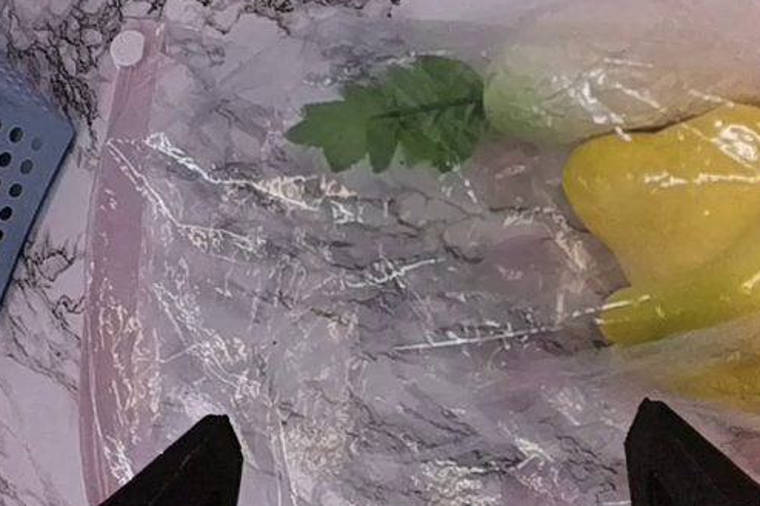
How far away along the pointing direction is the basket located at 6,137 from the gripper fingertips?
14 cm

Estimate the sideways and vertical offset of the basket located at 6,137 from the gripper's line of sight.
left by 21 cm, up by 1 cm

